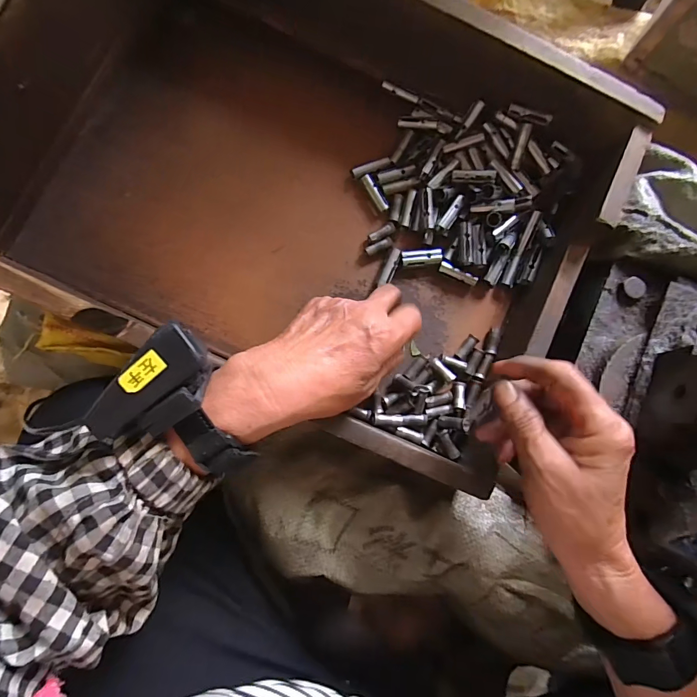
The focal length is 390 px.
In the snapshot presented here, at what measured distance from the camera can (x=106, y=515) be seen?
0.685 feet

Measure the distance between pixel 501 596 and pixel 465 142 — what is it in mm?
398

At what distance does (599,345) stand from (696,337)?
66 millimetres

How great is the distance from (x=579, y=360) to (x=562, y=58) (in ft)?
0.780

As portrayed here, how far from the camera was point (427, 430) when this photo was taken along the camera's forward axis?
0.348 meters

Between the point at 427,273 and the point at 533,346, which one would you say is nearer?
the point at 533,346

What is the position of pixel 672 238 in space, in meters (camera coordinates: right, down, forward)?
(0.270, -0.091, 0.326)

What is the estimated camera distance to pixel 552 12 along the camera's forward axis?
0.429m

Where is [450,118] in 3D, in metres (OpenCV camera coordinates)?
(0.096, -0.217, 0.368)

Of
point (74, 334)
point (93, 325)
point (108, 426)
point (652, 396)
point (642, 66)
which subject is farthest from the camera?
point (642, 66)

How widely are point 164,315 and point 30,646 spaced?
9.13 inches

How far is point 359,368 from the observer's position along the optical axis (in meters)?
0.256

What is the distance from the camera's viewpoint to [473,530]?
332 mm

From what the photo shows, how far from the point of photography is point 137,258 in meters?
0.355

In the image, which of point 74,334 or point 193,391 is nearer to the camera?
point 193,391

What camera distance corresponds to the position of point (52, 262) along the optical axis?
346 mm

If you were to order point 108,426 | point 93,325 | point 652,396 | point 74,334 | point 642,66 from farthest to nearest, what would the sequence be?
point 642,66
point 74,334
point 652,396
point 93,325
point 108,426

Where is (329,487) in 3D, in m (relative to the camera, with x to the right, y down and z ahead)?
(-0.017, 0.123, 0.347)

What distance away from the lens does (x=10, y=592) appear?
0.198 m

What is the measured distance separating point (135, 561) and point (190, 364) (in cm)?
11.5

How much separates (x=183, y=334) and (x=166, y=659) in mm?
285

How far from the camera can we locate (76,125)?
34.3 cm

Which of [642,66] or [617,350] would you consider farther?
[642,66]
